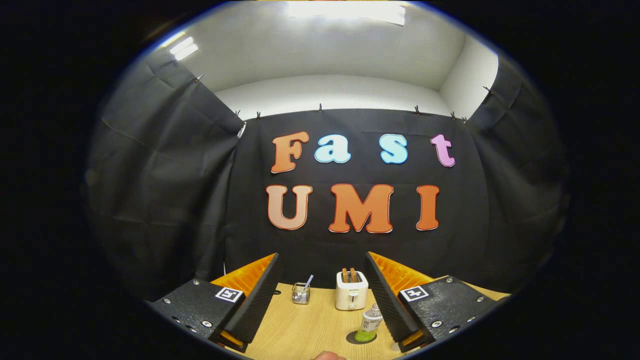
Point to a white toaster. (x=351, y=292)
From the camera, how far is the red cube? No red cube in this image.
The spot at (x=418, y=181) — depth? 84.9 cm.
